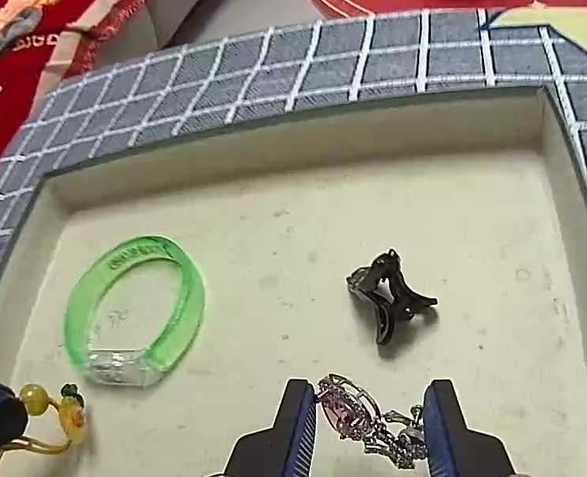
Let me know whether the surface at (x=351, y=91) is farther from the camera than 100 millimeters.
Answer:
Yes.
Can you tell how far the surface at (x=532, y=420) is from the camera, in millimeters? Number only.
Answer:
140
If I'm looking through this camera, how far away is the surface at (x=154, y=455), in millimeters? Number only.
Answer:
178
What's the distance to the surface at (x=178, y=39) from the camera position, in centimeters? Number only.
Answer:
171.8
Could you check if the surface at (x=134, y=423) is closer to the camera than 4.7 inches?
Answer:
No.
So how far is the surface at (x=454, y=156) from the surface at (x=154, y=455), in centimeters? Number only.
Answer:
18.7
